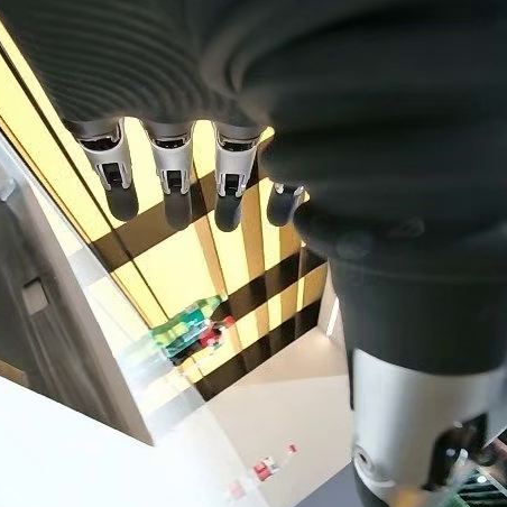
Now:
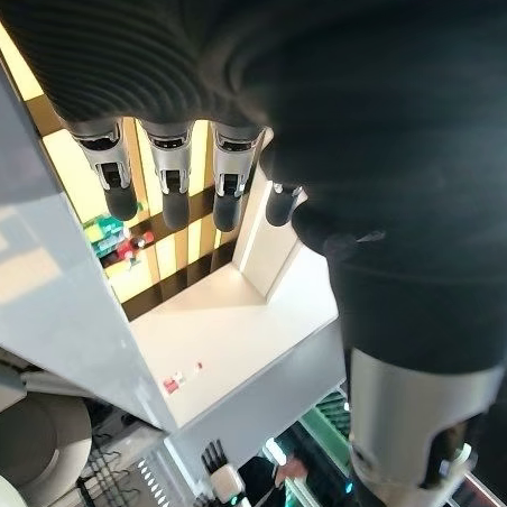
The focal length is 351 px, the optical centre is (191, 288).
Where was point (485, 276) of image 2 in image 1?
on the gripper
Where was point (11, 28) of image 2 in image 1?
on the gripper
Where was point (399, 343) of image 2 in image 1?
on the gripper
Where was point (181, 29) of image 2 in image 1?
on the gripper
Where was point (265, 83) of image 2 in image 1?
on the gripper
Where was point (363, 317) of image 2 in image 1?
on the gripper
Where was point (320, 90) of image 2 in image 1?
on the gripper
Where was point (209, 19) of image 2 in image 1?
on the gripper
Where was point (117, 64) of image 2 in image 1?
on the gripper
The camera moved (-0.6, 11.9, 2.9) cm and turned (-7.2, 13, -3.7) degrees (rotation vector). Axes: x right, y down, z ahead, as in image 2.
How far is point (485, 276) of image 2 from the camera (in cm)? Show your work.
Same point in image 1: it moves with the camera, so can't triangulate
Depth by eye ~ 6.5 cm
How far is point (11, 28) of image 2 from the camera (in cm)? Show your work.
Same point in image 1: it moves with the camera, so can't triangulate
Depth by eye ~ 6.7 cm
